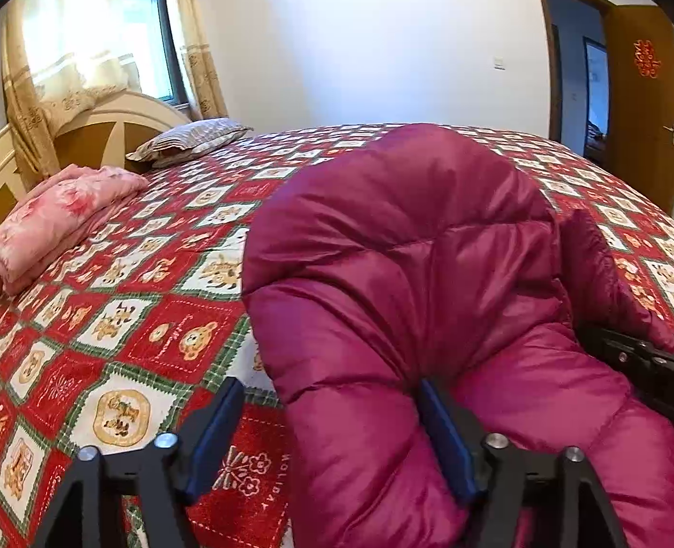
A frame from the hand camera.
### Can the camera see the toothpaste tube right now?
No

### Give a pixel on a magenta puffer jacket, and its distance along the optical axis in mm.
(422, 279), 116 millimetres

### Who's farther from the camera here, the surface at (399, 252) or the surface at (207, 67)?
The surface at (207, 67)

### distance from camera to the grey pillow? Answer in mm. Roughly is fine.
1090 millimetres

